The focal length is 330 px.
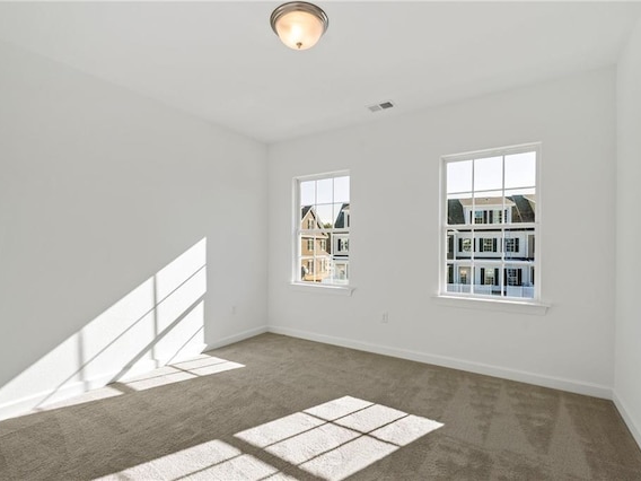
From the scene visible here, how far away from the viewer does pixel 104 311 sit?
311 cm

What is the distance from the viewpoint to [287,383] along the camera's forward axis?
325 centimetres

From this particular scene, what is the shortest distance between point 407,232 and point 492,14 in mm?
2202

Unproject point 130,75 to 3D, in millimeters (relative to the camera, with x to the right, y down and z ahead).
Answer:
(-1769, -1536, 3042)

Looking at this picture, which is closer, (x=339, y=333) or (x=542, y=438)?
(x=542, y=438)

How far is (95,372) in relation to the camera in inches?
120

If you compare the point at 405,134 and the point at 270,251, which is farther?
the point at 270,251

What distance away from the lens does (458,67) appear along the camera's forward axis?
297 centimetres

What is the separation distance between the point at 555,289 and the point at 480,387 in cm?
116

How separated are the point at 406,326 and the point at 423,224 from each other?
1220 millimetres

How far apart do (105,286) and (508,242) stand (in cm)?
402

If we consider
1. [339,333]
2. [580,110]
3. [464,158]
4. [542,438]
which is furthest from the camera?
[339,333]

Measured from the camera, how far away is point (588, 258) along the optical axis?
10.1 ft

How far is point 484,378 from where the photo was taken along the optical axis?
339 centimetres

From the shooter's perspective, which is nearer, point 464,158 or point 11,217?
point 11,217

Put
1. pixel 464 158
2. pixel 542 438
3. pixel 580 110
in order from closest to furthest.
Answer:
pixel 542 438 → pixel 580 110 → pixel 464 158

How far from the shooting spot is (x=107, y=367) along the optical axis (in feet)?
10.3

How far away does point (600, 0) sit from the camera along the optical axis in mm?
2202

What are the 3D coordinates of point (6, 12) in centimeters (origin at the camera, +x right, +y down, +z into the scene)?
(-215, -156, 222)

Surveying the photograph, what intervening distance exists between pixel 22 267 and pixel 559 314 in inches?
184

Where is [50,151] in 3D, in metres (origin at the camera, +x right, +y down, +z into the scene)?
(-2.30, -0.75, 2.77)

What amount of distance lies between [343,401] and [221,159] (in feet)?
10.7

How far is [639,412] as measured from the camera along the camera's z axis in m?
2.34
